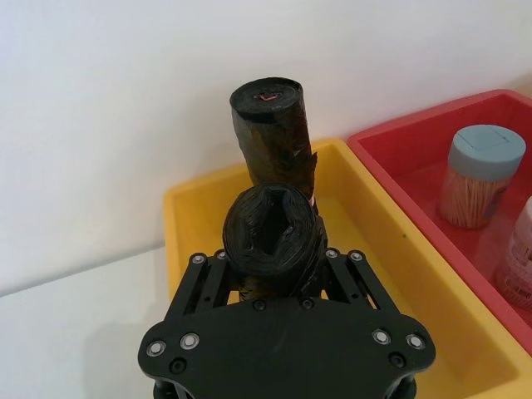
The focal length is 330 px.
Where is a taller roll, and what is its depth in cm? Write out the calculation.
Position in the image: (268, 105)
Edge pixels: (241, 148), (308, 134)
Span in the image = sqrt((308 - 241)^2 + (148 - 134)^2) = 68 px
Actual span ≈ 4.4 cm
Distance from the camera = focal length * actual span / span in the image = 330 * 4.4 / 68 = 21.4 cm
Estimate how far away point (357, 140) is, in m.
0.309
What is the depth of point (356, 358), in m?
0.093
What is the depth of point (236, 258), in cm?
12.9
